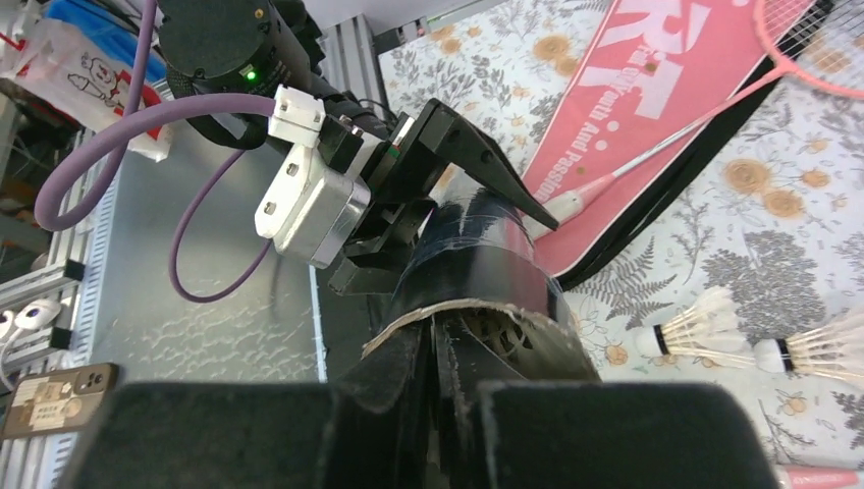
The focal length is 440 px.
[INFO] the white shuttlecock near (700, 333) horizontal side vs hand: right
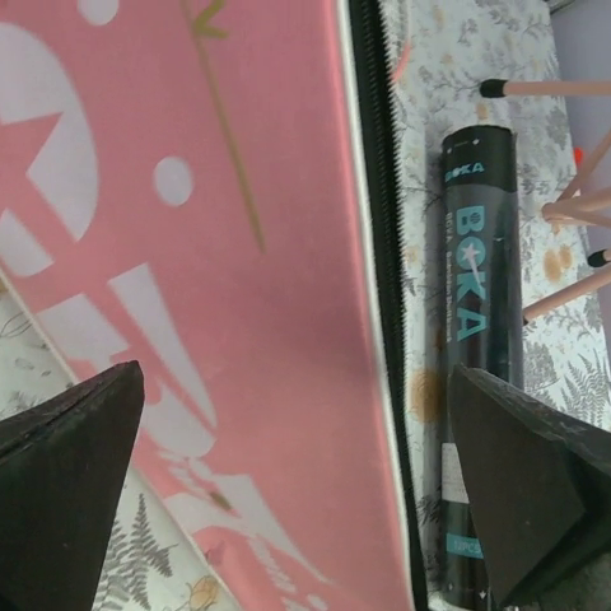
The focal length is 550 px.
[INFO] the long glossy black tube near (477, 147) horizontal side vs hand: right
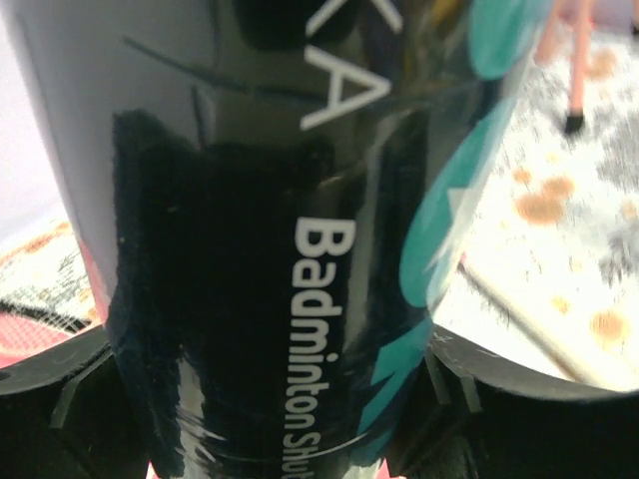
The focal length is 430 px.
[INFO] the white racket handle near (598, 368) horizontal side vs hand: right
